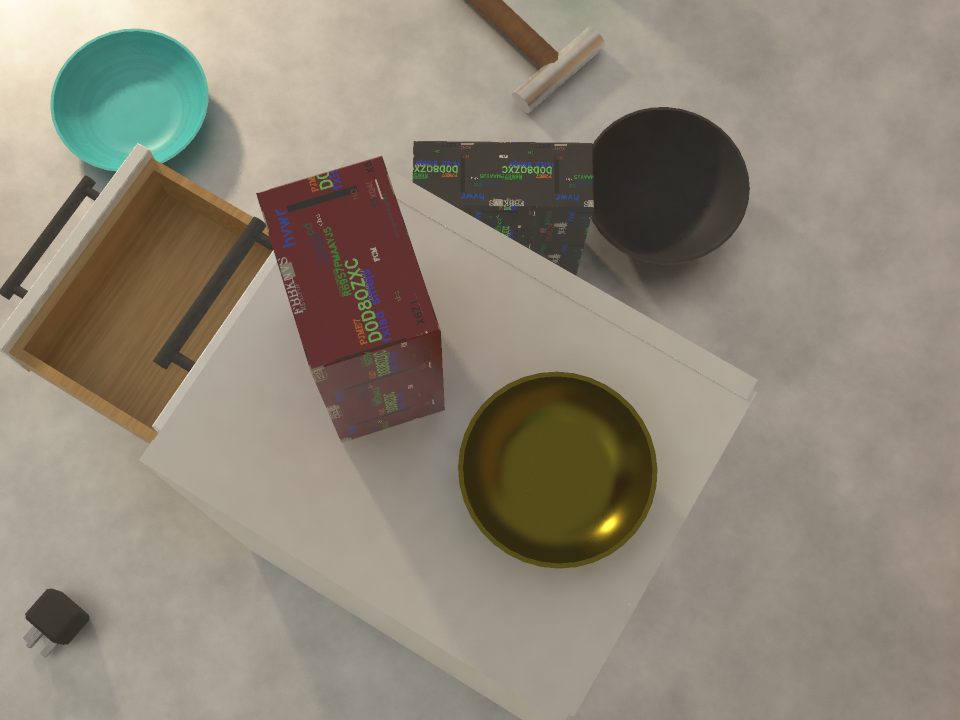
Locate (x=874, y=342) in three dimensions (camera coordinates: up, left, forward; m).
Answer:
(0.017, -0.394, 1.306)

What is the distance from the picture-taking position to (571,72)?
4.463 feet

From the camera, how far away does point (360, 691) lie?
1.21 m

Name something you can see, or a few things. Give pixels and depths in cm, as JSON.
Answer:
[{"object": "plug", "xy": [54, 620], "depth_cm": 118.1}]

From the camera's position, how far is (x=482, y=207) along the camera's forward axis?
1.12 m

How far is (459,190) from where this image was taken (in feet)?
3.67

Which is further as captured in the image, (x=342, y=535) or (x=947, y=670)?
(x=947, y=670)

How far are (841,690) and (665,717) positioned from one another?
0.17 meters

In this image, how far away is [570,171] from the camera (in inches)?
44.28

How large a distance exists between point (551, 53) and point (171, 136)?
402 mm

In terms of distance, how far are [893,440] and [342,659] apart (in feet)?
1.88

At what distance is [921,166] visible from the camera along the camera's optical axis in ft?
4.45

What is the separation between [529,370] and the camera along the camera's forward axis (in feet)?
2.73

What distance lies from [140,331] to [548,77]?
1.675 feet

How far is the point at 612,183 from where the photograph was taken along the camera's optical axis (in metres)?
1.33

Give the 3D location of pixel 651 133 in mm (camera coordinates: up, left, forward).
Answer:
(230, -174, 1327)

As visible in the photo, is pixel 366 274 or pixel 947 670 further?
pixel 947 670

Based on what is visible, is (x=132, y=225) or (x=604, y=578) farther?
(x=132, y=225)
